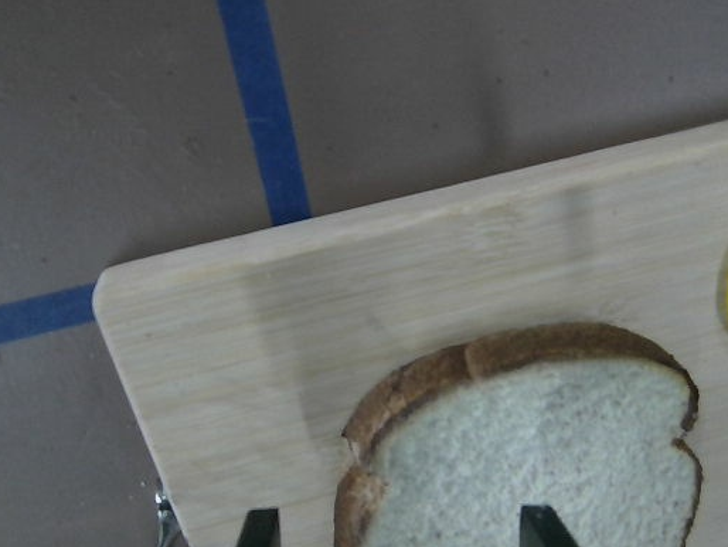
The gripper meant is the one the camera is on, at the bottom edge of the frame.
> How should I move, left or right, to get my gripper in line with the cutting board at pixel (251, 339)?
Left.
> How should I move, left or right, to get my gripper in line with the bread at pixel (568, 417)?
Right.
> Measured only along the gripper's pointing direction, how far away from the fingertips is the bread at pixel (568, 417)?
1.2 centimeters.
